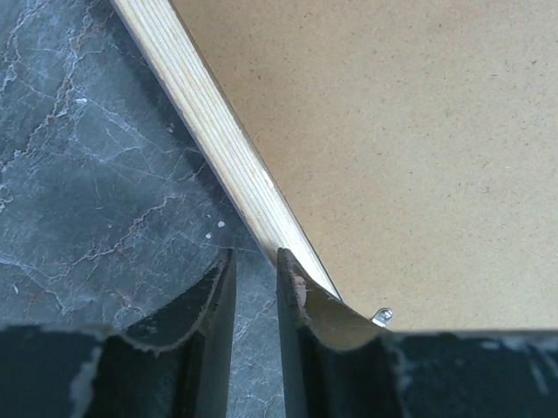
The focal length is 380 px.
(1) What's the depth of the point at (325, 84) in this frame?
[A] 6.0 inches [B] 3.0 inches
Solution: [A] 6.0 inches
(2) How far does the camera sit from the point at (111, 240)?
[A] 5.9 inches [B] 2.7 inches [C] 12.9 inches
Solution: [A] 5.9 inches
(3) Okay, the point at (13, 155) versus the point at (548, 212): which one's closer to the camera?
[A] the point at (13, 155) [B] the point at (548, 212)
Solution: [A] the point at (13, 155)
(4) Tell me the distance between the camera and the point at (303, 40).
[A] 1.0 inches [B] 1.8 inches [C] 3.2 inches [D] 5.7 inches
Solution: [D] 5.7 inches
(5) how far away is the point at (131, 113) from the camera in this shot
[A] 5.6 inches [B] 3.6 inches [C] 8.6 inches [D] 13.4 inches
Solution: [A] 5.6 inches
